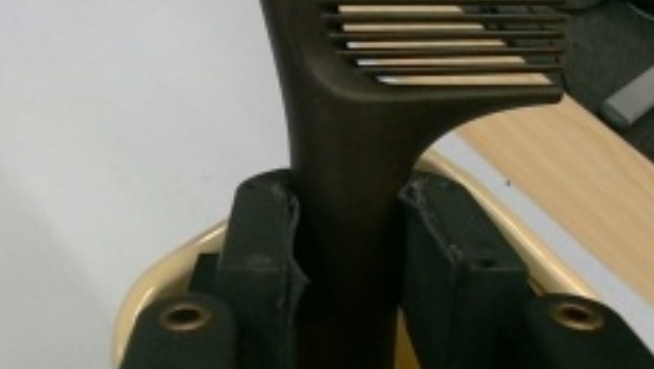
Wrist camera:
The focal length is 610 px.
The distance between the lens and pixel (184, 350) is 0.06 m.
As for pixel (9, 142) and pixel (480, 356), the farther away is pixel (9, 142).
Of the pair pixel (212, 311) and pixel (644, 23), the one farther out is pixel (644, 23).
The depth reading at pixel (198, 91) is 0.28 m.
